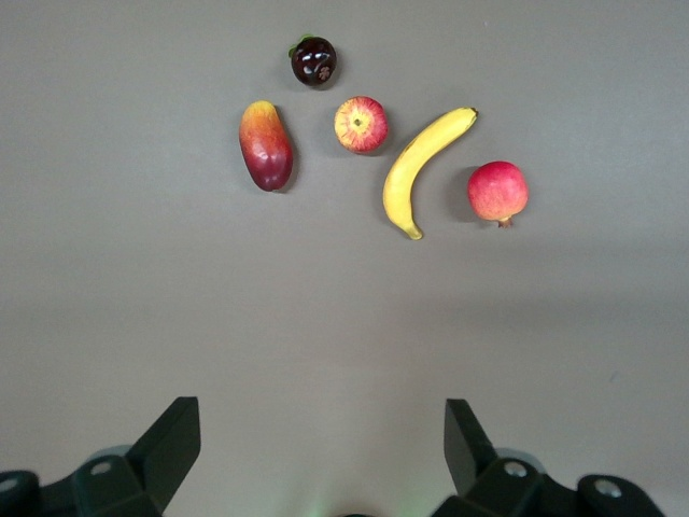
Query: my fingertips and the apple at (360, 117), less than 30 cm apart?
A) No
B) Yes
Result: A
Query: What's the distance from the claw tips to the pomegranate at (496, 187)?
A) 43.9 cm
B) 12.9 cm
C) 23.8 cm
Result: A
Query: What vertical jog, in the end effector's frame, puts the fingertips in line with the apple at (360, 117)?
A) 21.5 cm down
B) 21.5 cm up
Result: B
